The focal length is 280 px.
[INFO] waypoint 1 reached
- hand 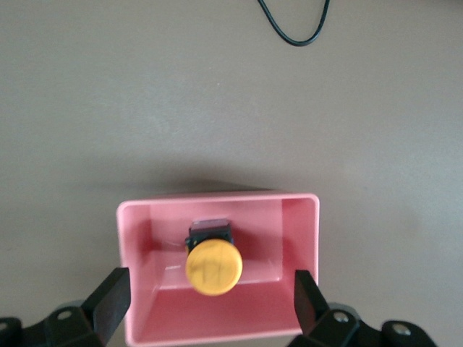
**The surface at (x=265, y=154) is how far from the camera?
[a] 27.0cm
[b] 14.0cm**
[a] 27.0cm

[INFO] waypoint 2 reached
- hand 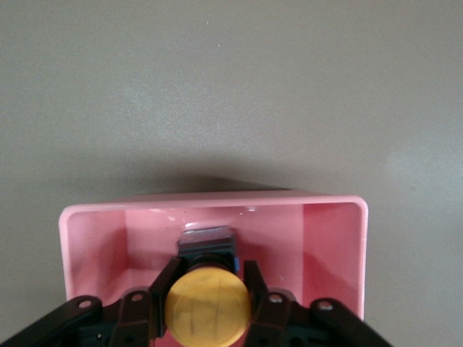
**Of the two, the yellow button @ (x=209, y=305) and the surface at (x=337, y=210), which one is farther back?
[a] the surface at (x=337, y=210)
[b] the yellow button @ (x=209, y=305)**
[a] the surface at (x=337, y=210)

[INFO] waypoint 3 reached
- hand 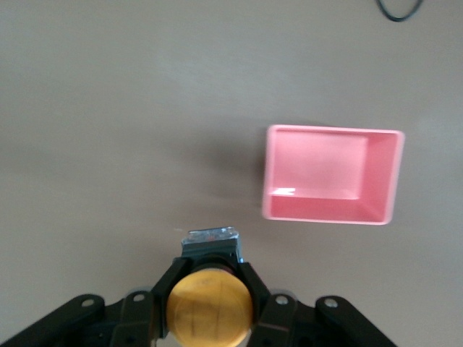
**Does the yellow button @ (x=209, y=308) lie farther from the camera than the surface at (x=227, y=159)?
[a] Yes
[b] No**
[b] No

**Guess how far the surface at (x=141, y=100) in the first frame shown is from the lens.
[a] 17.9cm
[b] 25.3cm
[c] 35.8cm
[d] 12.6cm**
[b] 25.3cm

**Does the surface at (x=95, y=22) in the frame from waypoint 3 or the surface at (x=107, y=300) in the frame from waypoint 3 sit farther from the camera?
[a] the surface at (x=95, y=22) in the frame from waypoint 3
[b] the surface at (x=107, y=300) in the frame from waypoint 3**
[b] the surface at (x=107, y=300) in the frame from waypoint 3

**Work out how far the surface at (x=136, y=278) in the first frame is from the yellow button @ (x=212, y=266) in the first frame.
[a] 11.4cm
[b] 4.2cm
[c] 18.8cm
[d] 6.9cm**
[d] 6.9cm

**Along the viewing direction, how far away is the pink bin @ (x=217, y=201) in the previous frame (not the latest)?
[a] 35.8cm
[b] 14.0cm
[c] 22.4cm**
[b] 14.0cm

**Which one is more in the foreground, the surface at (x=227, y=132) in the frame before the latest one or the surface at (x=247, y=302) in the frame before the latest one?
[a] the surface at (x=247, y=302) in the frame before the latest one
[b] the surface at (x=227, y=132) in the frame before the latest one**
[a] the surface at (x=247, y=302) in the frame before the latest one

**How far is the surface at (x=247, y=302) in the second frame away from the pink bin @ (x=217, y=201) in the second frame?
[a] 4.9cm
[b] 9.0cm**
[a] 4.9cm

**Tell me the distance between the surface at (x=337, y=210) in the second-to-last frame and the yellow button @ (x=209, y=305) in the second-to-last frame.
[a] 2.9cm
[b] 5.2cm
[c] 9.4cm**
[c] 9.4cm

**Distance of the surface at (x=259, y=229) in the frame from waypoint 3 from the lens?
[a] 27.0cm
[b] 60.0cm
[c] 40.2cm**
[c] 40.2cm

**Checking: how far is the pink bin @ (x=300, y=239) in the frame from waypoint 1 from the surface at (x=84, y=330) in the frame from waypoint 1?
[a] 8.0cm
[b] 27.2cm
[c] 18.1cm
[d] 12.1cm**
[c] 18.1cm

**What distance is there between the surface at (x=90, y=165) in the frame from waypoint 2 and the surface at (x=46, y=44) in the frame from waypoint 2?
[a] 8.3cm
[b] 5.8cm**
[a] 8.3cm

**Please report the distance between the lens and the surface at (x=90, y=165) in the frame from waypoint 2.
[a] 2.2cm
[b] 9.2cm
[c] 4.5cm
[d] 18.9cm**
[d] 18.9cm

